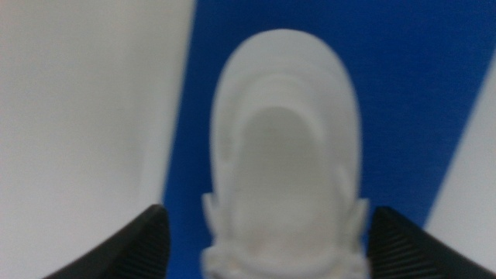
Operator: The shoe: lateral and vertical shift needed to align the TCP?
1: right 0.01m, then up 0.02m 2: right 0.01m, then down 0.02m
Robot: 1
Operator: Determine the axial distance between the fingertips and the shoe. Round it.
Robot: 0.02m
